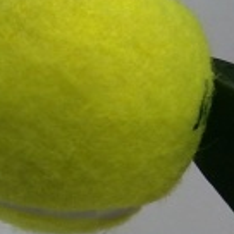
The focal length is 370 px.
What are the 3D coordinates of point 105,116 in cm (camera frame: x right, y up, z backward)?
(-0.3, 0.0, -7.5)

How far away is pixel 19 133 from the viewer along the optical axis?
0.244 feet

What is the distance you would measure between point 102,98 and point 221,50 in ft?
1.054

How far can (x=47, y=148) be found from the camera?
0.248 feet

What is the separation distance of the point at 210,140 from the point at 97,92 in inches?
1.76

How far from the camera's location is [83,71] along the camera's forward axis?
0.072 meters

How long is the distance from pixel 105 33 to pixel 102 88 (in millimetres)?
11

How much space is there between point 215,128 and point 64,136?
46mm

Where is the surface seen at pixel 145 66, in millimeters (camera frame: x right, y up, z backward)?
(5, 10, -77)

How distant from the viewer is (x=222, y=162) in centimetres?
10.2

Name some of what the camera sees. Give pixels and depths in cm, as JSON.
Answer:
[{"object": "tennis ball", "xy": [66, 81], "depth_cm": 7.2}]

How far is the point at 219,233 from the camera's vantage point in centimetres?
25.0

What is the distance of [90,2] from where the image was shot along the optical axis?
0.074m

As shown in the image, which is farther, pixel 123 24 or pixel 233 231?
pixel 233 231

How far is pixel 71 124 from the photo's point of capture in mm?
74

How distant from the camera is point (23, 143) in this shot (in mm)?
75
